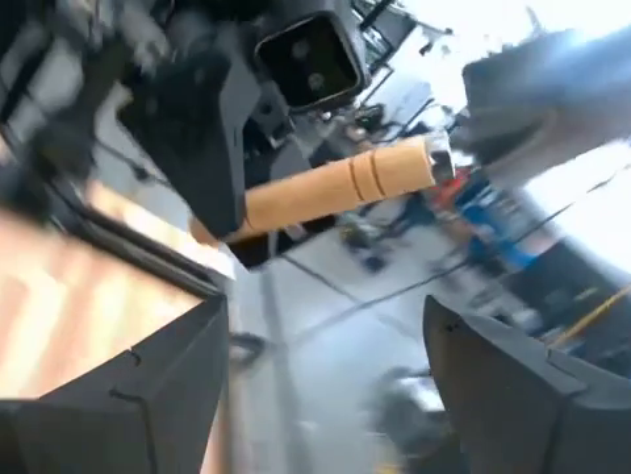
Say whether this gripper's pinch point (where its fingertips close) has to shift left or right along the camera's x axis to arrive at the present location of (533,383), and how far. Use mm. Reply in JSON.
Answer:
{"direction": "right", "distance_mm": 30}

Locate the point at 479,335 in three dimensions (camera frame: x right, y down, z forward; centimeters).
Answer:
(3.1, 1.9, 8.3)

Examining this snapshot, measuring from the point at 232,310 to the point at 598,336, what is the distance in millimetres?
2427

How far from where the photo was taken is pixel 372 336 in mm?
3512

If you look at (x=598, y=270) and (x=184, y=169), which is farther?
(x=598, y=270)

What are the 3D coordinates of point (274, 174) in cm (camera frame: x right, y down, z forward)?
(-2.0, -2.9, 19.9)

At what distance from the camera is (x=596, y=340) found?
244.9 centimetres

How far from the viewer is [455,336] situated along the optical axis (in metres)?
0.09

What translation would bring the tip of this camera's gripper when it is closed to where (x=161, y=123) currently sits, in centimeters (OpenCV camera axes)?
(-6.8, -6.7, 6.4)

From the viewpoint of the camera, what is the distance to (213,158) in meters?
0.16

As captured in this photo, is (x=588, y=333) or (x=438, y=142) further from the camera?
(x=588, y=333)

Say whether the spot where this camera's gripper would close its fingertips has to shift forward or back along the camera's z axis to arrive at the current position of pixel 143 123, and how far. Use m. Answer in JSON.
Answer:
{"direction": "forward", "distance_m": 0.064}

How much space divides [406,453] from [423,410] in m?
0.34

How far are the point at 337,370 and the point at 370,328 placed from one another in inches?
36.17

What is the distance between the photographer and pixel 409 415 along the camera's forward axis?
276.0 cm

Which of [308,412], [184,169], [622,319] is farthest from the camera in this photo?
[622,319]

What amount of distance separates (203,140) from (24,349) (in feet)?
1.50

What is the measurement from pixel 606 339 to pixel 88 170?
8.960ft

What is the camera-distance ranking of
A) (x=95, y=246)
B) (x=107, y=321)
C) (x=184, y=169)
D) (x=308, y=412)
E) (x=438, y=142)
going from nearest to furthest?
(x=438, y=142) → (x=184, y=169) → (x=107, y=321) → (x=95, y=246) → (x=308, y=412)

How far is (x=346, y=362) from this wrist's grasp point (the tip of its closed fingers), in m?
2.91

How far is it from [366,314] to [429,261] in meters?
2.00

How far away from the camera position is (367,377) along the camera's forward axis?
116.28 inches

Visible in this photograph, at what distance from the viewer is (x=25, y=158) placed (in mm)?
587

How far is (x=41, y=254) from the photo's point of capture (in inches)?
22.89

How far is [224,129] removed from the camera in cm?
16.3

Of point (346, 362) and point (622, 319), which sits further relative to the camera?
point (346, 362)

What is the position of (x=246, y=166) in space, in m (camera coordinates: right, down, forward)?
(-0.034, -0.034, 0.207)
